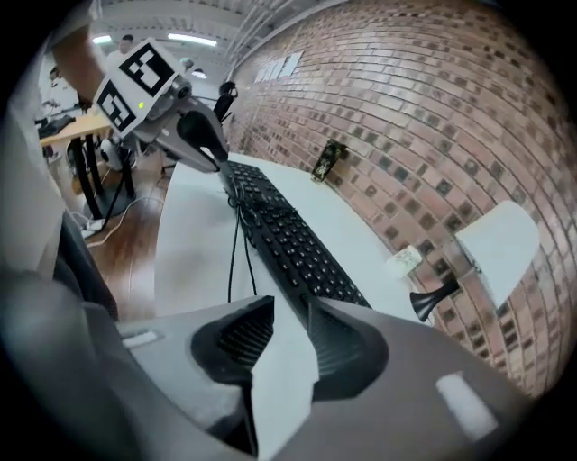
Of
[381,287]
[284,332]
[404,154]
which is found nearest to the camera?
[284,332]

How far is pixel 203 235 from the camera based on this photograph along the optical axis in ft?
0.55

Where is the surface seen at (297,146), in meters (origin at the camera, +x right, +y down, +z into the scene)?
(0.057, -0.535, 0.796)

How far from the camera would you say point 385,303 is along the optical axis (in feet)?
0.75

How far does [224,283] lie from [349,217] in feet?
1.46

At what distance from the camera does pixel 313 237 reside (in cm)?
23.8

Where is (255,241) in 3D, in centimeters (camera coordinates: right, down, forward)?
(-4.5, 1.7, 17.8)

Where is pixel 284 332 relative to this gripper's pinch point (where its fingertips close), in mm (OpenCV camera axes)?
(2, 61, 22)

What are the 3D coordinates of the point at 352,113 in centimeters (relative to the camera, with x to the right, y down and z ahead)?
(29.6, -54.4, 49.2)

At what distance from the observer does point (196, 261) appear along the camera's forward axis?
0.460 ft

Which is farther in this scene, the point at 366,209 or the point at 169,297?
the point at 366,209

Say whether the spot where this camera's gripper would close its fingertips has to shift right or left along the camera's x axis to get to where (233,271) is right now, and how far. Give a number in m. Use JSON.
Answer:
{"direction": "left", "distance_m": 0.060}

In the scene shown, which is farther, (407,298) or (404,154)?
(404,154)

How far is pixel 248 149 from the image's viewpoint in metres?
1.44

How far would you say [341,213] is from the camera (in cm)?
44.8

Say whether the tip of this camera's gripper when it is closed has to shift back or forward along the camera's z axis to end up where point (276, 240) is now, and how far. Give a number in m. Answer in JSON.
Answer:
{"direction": "forward", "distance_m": 0.086}

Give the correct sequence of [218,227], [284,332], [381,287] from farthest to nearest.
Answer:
[381,287] → [218,227] → [284,332]

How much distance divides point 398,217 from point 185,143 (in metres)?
0.60

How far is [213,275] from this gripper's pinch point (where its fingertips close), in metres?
0.09

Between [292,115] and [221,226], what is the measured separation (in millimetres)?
1031

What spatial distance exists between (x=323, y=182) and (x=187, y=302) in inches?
26.31

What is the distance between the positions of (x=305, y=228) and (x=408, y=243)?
41.2 cm

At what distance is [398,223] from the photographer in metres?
0.41

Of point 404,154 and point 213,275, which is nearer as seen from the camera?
point 213,275

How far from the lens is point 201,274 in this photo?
134mm

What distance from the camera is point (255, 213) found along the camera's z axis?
209 mm

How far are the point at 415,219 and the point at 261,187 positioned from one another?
1.626 ft
